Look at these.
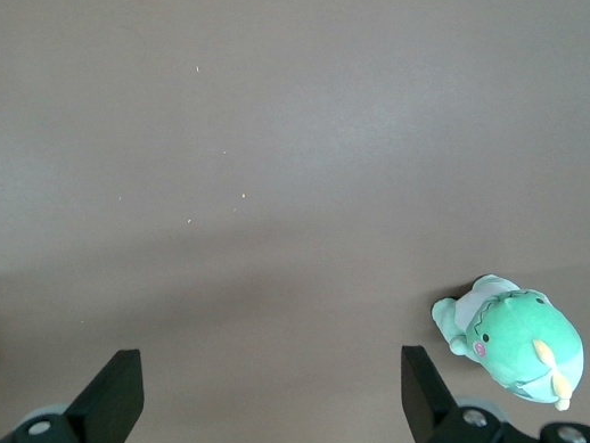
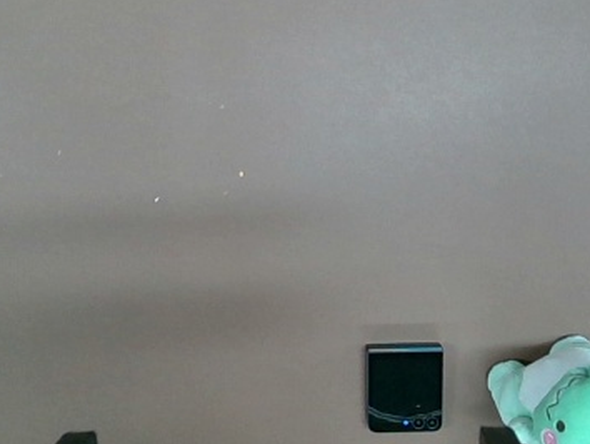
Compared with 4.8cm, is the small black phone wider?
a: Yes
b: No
a

